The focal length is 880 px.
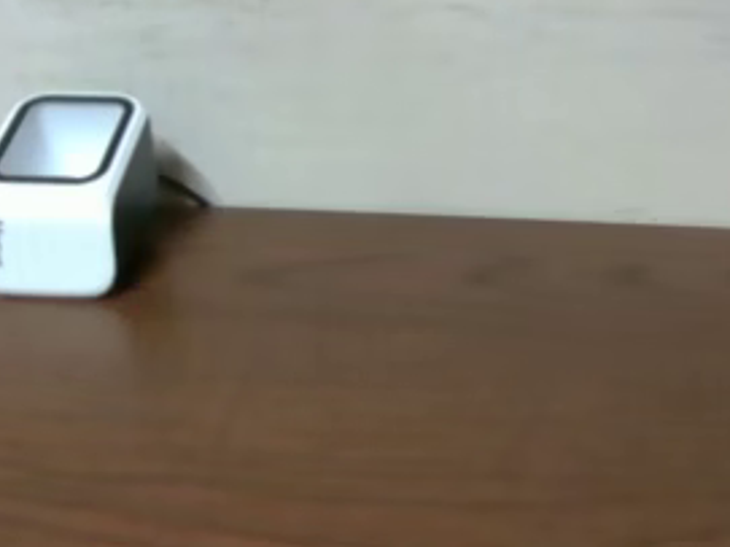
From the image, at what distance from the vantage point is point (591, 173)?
579mm

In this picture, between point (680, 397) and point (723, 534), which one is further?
point (680, 397)

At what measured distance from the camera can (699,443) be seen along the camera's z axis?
37.8cm

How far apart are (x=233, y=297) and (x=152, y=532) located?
191mm

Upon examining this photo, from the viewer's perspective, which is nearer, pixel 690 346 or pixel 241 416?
pixel 241 416

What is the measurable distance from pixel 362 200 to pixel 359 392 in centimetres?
21.7

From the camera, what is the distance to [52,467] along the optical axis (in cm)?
37.9

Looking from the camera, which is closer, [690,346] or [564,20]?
[690,346]

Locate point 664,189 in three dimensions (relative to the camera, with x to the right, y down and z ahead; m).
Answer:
(0.201, -0.056, 0.576)

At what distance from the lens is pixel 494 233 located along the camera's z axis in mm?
583

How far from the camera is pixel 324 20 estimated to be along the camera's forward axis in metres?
0.563

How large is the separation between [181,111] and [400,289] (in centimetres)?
20.6

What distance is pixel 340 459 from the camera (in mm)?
378

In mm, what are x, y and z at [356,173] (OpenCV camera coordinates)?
(-4, -67, 606)

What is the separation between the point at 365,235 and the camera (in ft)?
1.924

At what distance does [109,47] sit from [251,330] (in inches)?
9.27

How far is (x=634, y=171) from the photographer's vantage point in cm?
57.4

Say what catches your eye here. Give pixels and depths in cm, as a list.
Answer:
- scanner (57, 198): 49.3 cm
